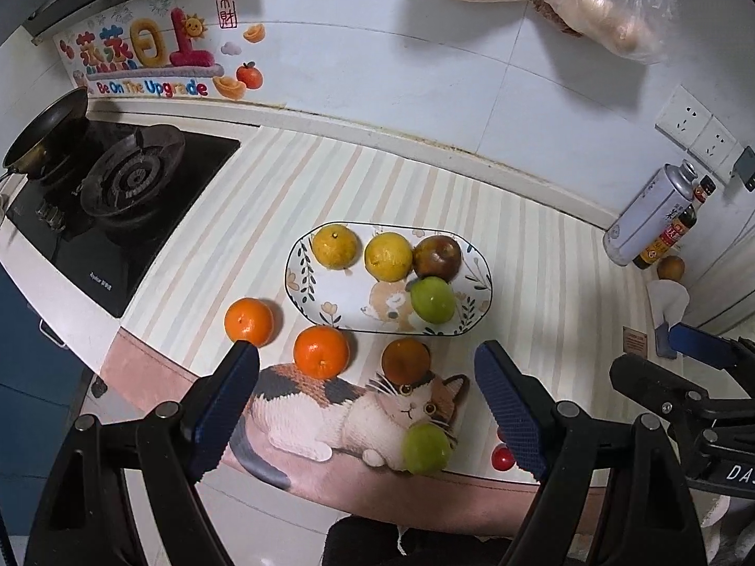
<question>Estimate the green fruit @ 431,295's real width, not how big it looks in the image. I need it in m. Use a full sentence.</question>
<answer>The real width of the green fruit @ 431,295 is roughly 0.052 m.</answer>
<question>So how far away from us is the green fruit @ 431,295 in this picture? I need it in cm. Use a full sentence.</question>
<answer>From where the picture was taken, the green fruit @ 431,295 is about 37.7 cm away.</answer>
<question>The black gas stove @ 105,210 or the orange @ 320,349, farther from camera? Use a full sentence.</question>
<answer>In terms of distance to the camera, between the black gas stove @ 105,210 and the orange @ 320,349 the larger belongs to the black gas stove.</answer>
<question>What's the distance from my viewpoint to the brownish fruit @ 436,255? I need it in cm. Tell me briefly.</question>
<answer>The depth of the brownish fruit @ 436,255 is 40.1 cm.</answer>
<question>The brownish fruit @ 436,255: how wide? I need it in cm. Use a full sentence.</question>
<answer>To fit around the brownish fruit @ 436,255, the fingers should spread 6.4 cm.</answer>
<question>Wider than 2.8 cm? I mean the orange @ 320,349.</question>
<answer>yep</answer>
